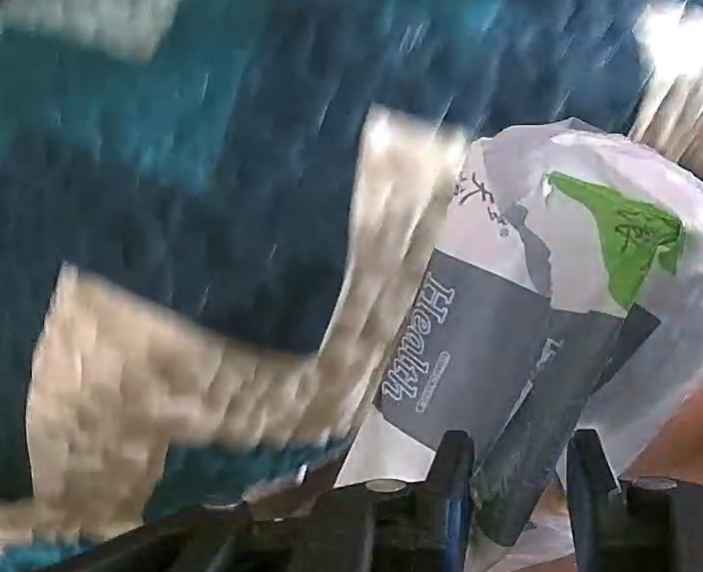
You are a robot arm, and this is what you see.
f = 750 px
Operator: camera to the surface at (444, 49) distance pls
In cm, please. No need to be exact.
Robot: Around 33 centimeters.
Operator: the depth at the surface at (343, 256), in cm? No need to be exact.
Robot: Around 29 centimeters.
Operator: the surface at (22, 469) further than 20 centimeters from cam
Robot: Yes.
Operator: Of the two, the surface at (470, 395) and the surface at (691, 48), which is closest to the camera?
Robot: The surface at (470, 395).
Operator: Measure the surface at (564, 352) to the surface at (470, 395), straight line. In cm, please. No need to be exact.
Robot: Around 2 centimeters.
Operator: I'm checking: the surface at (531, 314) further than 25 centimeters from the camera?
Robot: No.
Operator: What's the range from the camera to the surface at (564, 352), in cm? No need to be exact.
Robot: Around 12 centimeters.
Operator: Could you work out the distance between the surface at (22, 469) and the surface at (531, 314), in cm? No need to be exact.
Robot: Around 24 centimeters.
